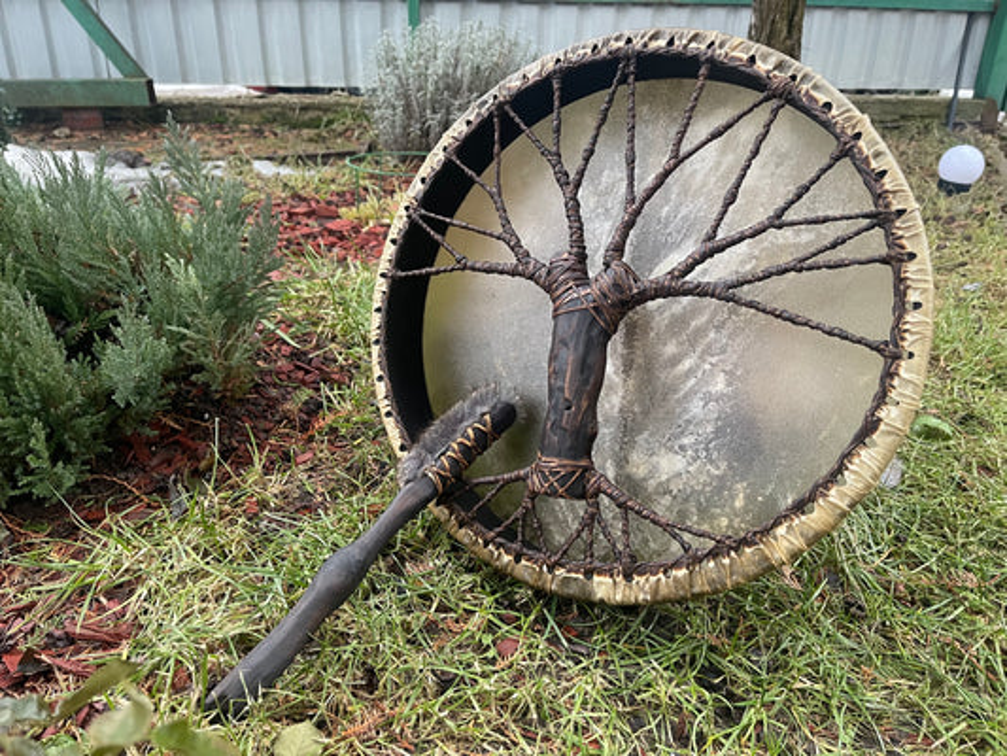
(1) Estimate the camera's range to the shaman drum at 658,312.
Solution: 105.7 cm
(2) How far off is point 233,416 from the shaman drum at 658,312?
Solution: 57.5 cm
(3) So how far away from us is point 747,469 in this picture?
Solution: 99.7 cm
